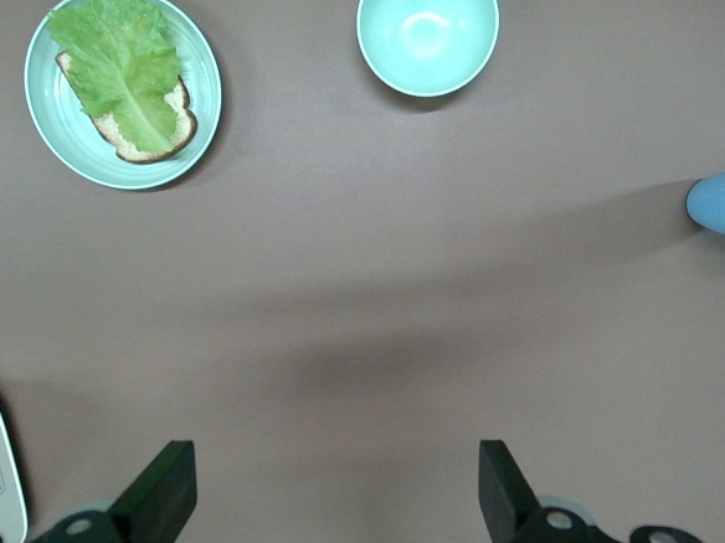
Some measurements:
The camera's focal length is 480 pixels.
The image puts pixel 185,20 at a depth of 48.2 centimetres.
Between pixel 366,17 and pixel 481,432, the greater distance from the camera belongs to pixel 481,432.
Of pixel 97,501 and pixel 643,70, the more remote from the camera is pixel 97,501.
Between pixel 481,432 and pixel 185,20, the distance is 56.1 centimetres.
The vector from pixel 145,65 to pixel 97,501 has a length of 52.0 centimetres.
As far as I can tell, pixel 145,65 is 48.3 centimetres from the camera.
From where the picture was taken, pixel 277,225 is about 53.9 centimetres away.
